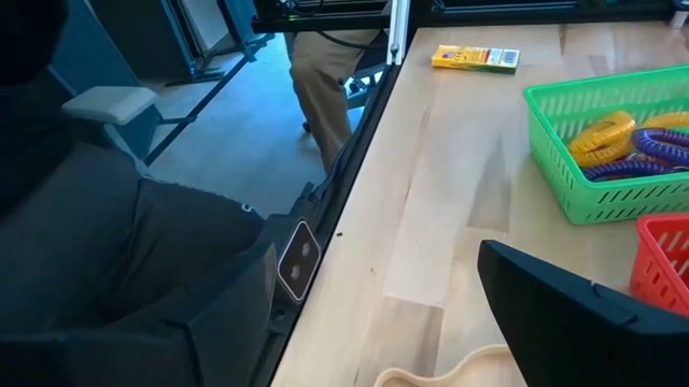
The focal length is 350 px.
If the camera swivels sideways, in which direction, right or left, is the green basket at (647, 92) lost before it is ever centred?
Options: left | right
left
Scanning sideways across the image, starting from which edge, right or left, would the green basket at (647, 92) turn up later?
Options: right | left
left
